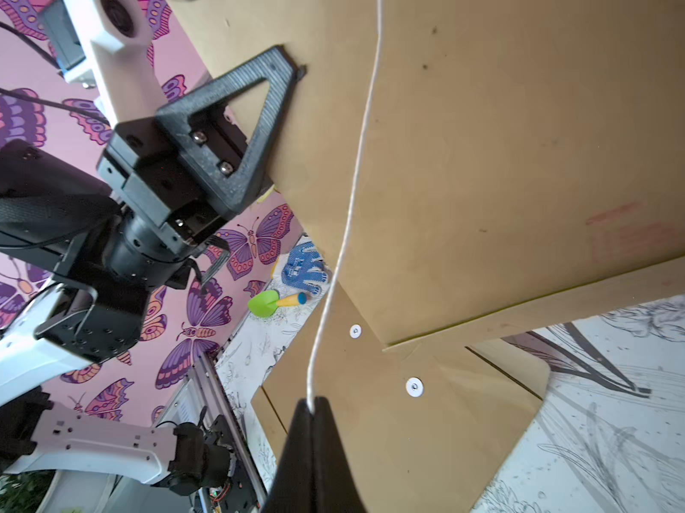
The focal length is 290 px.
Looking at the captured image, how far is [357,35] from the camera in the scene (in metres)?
0.13

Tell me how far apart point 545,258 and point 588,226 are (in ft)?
0.08

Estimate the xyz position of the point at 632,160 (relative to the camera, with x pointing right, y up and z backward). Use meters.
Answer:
(0.124, 0.039, -0.139)

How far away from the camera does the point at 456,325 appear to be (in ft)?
0.70

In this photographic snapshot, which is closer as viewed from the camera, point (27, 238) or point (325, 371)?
point (27, 238)

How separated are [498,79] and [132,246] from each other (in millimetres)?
232

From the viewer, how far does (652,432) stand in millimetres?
312

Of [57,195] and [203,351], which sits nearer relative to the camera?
[57,195]

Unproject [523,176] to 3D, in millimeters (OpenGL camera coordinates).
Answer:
(87, 36, -150)

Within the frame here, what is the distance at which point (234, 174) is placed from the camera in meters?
0.15

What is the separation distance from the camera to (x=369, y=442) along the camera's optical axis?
0.43 m

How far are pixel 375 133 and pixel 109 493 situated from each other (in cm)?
107.3

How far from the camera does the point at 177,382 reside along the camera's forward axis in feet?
2.53

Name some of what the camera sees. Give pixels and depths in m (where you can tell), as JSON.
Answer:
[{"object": "held bag", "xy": [508, 155], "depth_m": 0.147}, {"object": "white string", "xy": [352, 200]}]

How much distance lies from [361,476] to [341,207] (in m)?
0.40

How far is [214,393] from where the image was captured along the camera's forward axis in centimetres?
68.2

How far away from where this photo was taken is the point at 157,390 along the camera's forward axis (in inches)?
29.31

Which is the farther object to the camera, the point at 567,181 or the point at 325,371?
the point at 325,371
